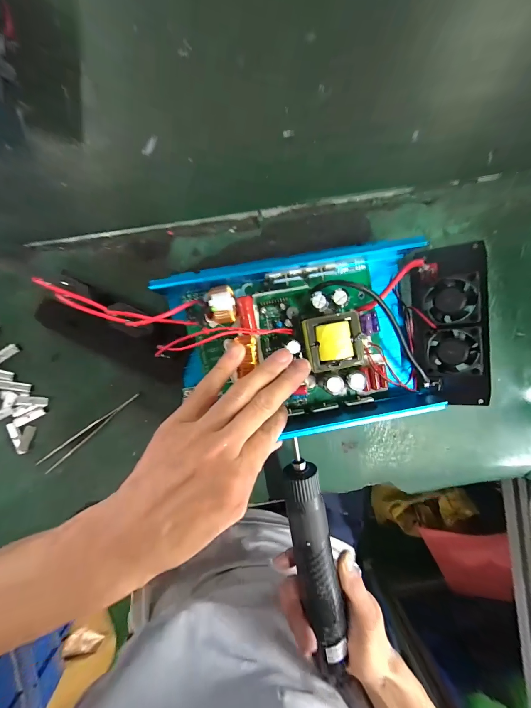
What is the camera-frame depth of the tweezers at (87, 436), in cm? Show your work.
Edges: (51, 465), (139, 396)
Physical size across the line of sight ≈ 10.4 cm
Size in the image = sqrt((139 - 51)^2 + (465 - 396)^2) = 112 px
Focal length ≈ 280 px
Distance from the camera = focal length * physical size / size in the image = 280 * 10.4 / 112 = 26.0 cm
